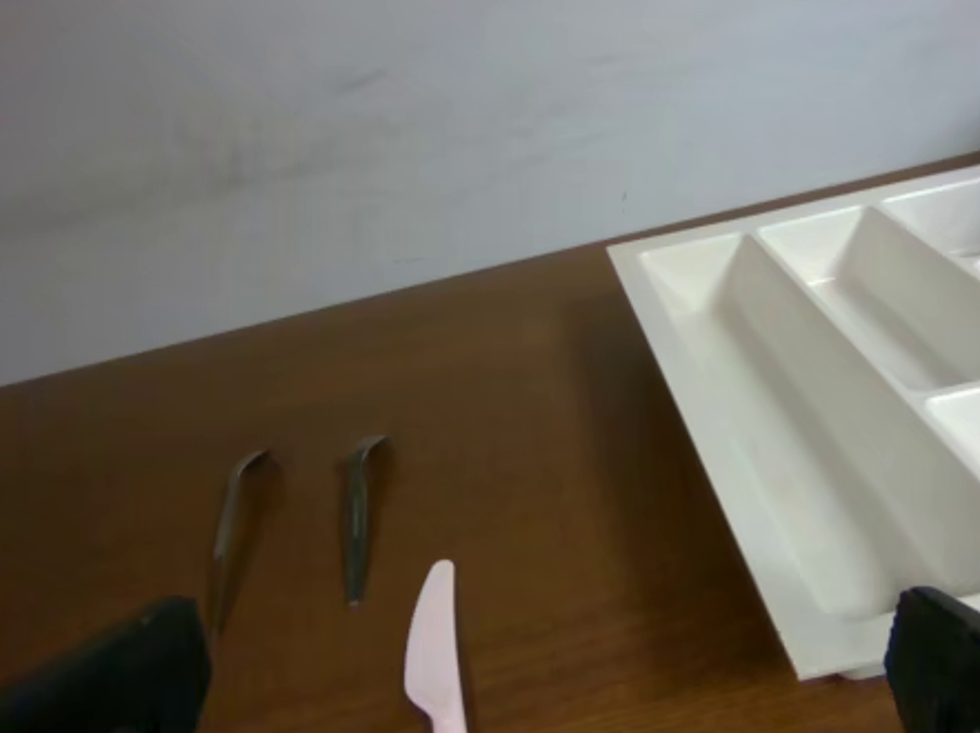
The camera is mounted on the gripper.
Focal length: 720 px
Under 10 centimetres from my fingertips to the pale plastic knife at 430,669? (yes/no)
no

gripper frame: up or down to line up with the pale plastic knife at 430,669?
down

